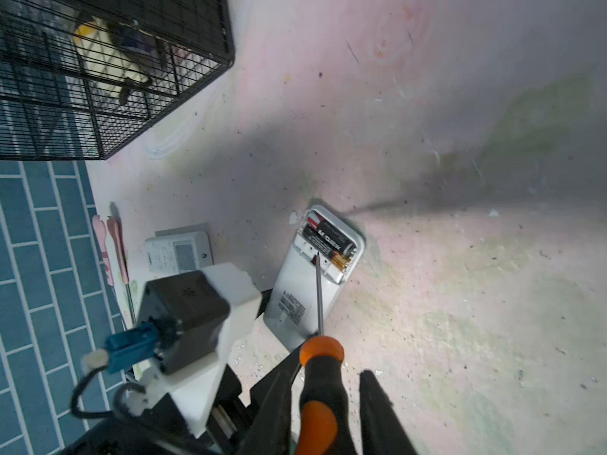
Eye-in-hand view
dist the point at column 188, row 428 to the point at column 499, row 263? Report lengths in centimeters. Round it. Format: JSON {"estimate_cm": 20}
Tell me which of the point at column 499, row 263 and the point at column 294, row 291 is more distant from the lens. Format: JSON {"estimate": "point at column 294, row 291"}
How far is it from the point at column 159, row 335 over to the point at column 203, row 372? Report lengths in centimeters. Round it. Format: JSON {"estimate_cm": 3}
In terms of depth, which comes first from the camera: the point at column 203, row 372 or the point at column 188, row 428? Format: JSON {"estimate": "point at column 203, row 372"}
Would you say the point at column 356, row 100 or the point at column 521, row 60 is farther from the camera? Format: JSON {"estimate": "point at column 356, row 100"}
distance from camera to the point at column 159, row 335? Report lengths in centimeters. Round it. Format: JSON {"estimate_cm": 11}
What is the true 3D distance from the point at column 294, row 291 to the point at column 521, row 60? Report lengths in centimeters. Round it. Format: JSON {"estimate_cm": 20}
